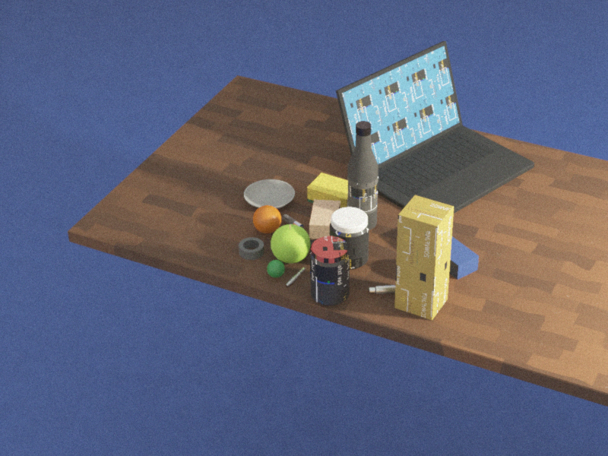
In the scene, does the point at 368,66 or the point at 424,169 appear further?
the point at 368,66

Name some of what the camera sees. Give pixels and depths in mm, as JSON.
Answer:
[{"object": "ball", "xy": [276, 268], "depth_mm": 2290}]

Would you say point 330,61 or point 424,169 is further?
point 330,61

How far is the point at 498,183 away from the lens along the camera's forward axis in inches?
99.90

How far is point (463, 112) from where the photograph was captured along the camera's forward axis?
4.42 m

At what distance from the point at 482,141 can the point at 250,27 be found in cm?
249.5

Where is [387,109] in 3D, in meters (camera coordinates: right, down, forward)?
(0.178, -0.253, 2.582)

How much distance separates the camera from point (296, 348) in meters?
3.39

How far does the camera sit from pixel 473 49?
189.50 inches

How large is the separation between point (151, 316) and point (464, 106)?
5.140 ft

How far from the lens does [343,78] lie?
464.1 cm

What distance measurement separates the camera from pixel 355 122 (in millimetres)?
2532

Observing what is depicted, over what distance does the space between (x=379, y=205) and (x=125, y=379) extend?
1.13 metres

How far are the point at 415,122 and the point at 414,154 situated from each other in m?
0.07

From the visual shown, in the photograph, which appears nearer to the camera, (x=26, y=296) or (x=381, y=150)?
(x=381, y=150)

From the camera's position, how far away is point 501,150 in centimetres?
264.0

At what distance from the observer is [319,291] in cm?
222.2

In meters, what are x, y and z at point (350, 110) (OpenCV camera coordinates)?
(0.098, -0.245, 2.519)
